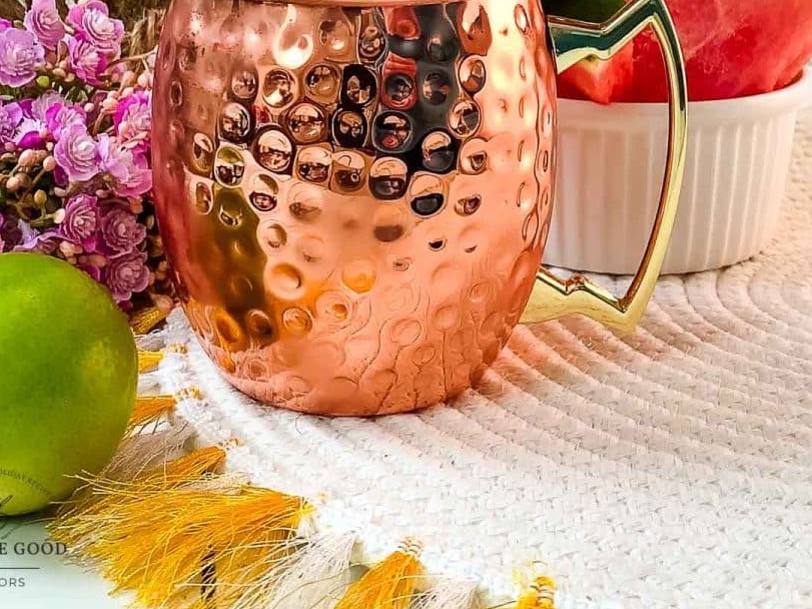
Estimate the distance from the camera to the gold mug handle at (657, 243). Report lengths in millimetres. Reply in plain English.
Looks like 488 millimetres.
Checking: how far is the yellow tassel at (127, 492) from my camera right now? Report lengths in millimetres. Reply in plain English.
The camera is 425 millimetres from the yellow tassel at (127, 492).
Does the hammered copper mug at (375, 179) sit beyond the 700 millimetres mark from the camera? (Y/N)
N
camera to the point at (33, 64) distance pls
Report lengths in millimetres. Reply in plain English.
It's about 517 millimetres away.
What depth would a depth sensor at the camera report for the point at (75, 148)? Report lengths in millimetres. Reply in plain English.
Estimated at 500 millimetres.
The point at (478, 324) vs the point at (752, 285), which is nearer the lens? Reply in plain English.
The point at (478, 324) is closer to the camera.
